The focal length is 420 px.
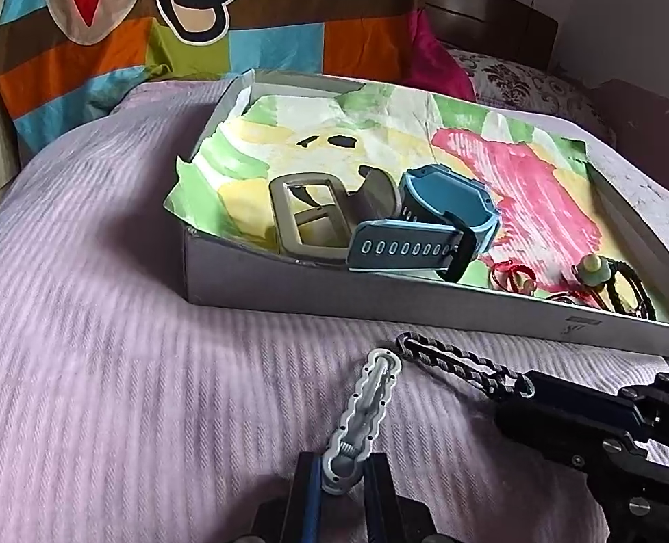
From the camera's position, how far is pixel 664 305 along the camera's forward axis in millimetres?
258

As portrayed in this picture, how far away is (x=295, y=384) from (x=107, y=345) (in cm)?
6.5

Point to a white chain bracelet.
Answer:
(365,409)

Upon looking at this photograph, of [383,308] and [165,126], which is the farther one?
[165,126]

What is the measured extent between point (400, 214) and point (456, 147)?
0.702ft

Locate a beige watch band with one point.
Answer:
[313, 218]

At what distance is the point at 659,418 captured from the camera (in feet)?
0.392

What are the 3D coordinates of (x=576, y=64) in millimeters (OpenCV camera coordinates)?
(949, -902, 1366)

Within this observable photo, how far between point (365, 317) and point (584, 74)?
1723 mm

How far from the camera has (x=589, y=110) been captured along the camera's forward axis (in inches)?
44.38

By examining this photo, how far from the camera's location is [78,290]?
136 millimetres

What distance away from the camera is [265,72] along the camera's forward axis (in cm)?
32.3

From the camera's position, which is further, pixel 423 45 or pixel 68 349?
pixel 423 45

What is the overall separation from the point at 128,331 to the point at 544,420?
148 mm

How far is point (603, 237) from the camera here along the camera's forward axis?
313 millimetres

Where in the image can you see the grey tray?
(348, 300)

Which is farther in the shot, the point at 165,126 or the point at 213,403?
the point at 165,126

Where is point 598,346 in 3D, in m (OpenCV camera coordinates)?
(0.143, 0.034, 0.195)

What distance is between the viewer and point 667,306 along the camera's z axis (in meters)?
0.258

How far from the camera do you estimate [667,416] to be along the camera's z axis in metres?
0.117
